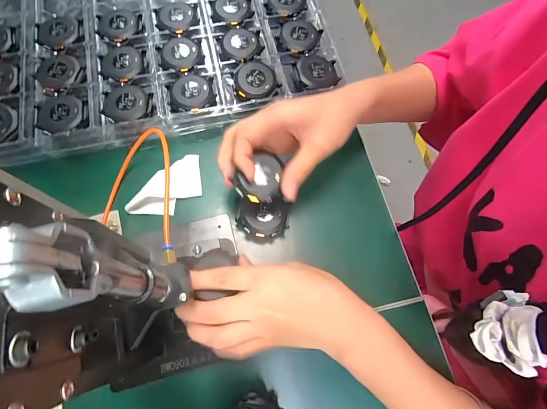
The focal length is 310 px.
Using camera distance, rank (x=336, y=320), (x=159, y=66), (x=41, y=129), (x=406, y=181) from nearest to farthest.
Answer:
(x=336, y=320)
(x=41, y=129)
(x=159, y=66)
(x=406, y=181)

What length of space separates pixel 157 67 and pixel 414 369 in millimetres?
389

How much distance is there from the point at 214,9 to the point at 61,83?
20.3 cm

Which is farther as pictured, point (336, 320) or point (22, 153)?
point (22, 153)

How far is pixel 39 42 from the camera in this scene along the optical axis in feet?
1.148

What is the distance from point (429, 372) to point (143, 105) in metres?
0.367

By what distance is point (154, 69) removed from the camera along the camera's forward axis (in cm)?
35.2

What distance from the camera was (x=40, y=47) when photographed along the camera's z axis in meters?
0.346

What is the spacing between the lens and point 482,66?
297mm

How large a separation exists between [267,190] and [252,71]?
0.514 ft

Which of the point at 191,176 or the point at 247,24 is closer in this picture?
the point at 191,176

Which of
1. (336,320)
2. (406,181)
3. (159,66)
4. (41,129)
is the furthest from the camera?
(406,181)

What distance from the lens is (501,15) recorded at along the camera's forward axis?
0.950ft

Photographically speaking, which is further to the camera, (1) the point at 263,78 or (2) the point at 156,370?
(1) the point at 263,78

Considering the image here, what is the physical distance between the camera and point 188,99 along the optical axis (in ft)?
1.119

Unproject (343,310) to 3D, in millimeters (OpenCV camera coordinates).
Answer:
(55, 85, 258)

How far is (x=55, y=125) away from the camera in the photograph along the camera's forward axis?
318 mm

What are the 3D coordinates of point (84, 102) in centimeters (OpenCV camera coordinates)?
(-20.9, -11.2, 33.3)

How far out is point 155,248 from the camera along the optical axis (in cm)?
30.7

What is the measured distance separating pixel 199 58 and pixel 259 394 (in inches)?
14.14

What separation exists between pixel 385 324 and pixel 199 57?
0.338m

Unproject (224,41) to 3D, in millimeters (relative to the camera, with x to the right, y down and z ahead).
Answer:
(-59, -196, 370)

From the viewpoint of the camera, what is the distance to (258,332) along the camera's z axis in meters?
0.254
